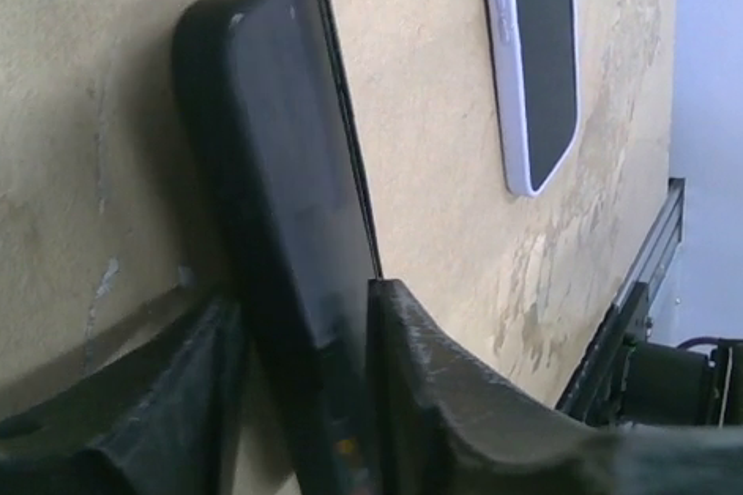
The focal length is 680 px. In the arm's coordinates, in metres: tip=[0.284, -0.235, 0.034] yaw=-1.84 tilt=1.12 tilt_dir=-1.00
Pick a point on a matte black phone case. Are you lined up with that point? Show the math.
Matte black phone case: pixel (259, 73)
Where the gripper would land, going straight down: (307, 295)
Offset right in the picture ≈ -0.013 m
Offset up in the picture ≈ 0.047 m
Picture right, in the arm's axes = (cos(yaw), sin(yaw)) = (cos(-1.84), sin(-1.84)) = (-0.266, -0.964)
Picture up, in the arm's axes = (-sin(yaw), cos(yaw)) = (0.964, -0.266)
Move = offset right × picture right + offset up × picture up = -0.013 × (-0.266, -0.964) + 0.047 × (0.964, -0.266) = (0.049, 0.000) m
New position = tip + move = (0.284, -0.235) + (0.049, 0.000) = (0.333, -0.235) m
Length of the move = √(0.049² + 0.000²) = 0.049 m
Lined up (within 0.02 m)? 0.049 ≥ 0.02, so no
